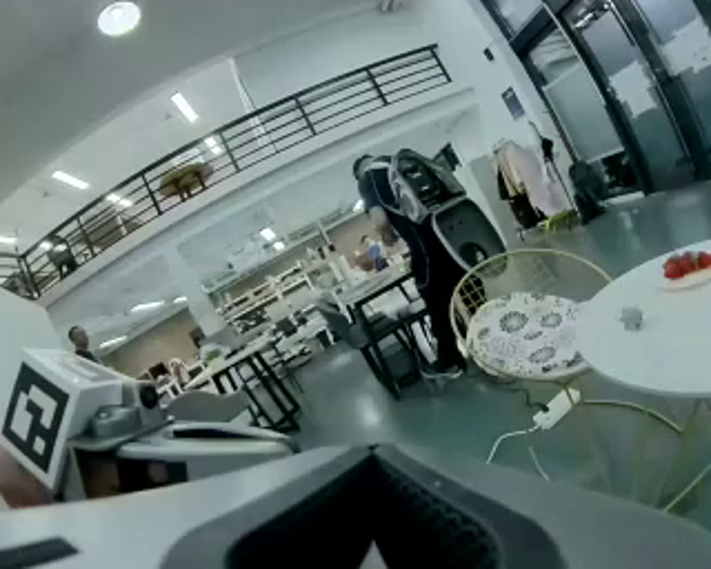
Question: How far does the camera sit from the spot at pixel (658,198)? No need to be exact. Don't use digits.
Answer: two hundred eighty-three centimetres

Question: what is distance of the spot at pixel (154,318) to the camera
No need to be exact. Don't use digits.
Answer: four hundred sixty-eight centimetres

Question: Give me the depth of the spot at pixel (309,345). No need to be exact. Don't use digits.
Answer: four hundred forty centimetres

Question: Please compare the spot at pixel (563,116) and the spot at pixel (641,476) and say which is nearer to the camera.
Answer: the spot at pixel (641,476)

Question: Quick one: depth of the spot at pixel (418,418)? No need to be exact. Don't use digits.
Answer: one hundred eighty-two centimetres

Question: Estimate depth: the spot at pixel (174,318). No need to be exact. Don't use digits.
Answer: four hundred seventy-six centimetres

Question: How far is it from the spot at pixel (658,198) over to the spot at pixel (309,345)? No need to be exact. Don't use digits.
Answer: four hundred fifty-nine centimetres

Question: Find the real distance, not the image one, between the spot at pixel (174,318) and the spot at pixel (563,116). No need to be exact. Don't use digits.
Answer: six hundred twenty-four centimetres

